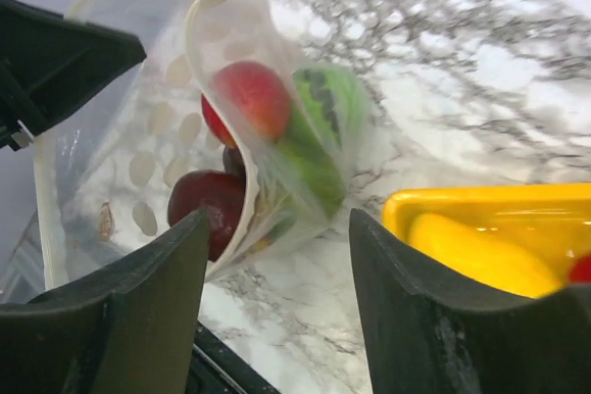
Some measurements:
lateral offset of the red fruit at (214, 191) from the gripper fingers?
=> I'd say 0.053 meters to the left.
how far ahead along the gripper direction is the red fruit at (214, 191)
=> Looks like 0.102 meters.
